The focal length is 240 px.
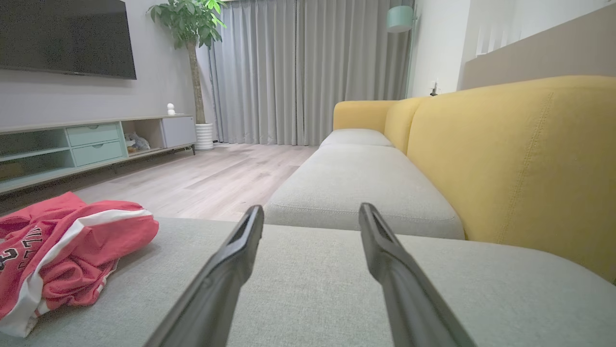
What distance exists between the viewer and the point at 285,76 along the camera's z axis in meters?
3.500

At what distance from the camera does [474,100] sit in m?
0.728

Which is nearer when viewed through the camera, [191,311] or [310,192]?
[191,311]

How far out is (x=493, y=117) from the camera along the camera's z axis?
0.583 metres

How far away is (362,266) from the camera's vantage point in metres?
0.338

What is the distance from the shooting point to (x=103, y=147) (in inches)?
74.46

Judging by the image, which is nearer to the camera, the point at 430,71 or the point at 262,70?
the point at 430,71

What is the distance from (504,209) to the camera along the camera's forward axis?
52.3 cm

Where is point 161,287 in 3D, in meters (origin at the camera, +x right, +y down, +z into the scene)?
(-0.182, 0.118, 0.293)

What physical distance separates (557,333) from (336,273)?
0.247 meters

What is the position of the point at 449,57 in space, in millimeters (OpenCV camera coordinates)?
(1025, -986, 1689)

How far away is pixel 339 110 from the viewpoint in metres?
2.910

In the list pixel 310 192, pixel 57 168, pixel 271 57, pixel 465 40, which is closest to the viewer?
pixel 310 192

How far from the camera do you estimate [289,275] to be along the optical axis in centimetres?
31.5

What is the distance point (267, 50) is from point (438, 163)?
336.8 cm

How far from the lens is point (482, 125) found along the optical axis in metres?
0.620

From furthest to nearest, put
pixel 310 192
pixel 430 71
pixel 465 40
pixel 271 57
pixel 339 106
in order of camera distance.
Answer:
pixel 271 57
pixel 339 106
pixel 430 71
pixel 465 40
pixel 310 192

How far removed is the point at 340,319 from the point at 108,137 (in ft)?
8.024

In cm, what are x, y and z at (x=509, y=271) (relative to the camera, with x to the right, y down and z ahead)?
(29.6, 11.4, 33.9)

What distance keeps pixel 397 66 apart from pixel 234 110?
8.213 feet

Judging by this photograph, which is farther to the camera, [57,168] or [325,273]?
[57,168]

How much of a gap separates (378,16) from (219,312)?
12.859 ft

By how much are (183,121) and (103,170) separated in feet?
3.087
